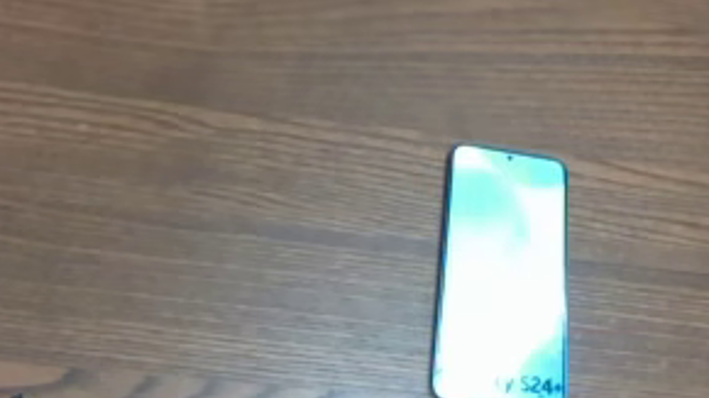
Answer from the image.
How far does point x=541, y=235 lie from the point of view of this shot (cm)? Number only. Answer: 47.7
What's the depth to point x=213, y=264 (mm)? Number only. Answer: 452
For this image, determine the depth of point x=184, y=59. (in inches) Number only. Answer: 19.7
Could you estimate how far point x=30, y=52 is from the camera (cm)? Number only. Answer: 48.9
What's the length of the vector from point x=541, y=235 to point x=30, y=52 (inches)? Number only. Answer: 12.9
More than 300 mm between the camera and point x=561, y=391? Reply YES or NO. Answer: YES
